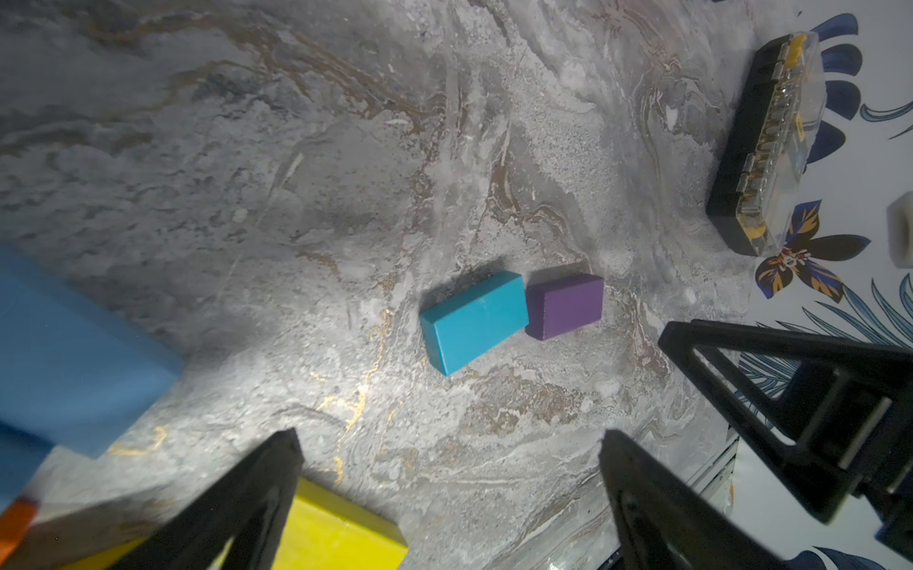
to point at the long yellow block at pixel 337,537 how must the gripper move in left right and up down
Options: 49 millimetres to the left and 74 millimetres down | 49 millimetres to the right and 74 millimetres down | 49 millimetres to the right and 74 millimetres up | 49 millimetres to the left and 74 millimetres up
Answer:
49 millimetres to the left and 74 millimetres down
Is the teal block at pixel 473,321 left or right of the robot hand?
Options: left | right
Answer:
right
How far does the arm still need to advance before the fingertips are even with the teal block at pixel 473,321?
Options: 70 millimetres | 48 millimetres
Answer:
70 millimetres
whats the distance gripper tips -> the purple block at pixel 562,301
Options: 86 millimetres | 127 millimetres | 185 millimetres
Answer:
127 millimetres
What's the along-axis gap between the gripper tips and the long yellow block at pixel 337,537?
Options: 13 millimetres | 27 millimetres
Answer:
13 millimetres
